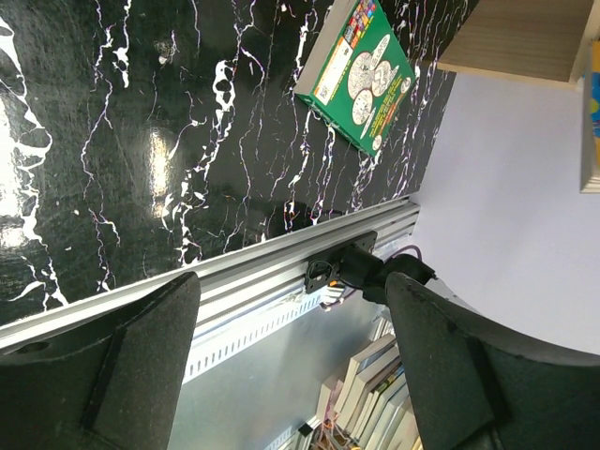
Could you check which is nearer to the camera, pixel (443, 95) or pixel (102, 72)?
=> pixel (102, 72)
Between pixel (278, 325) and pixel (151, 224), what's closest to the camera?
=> pixel (151, 224)
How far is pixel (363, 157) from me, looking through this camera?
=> 569 mm
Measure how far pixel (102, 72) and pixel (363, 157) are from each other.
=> 395 mm
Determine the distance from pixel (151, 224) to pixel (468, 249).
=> 697 mm
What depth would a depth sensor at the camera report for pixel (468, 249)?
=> 807 mm
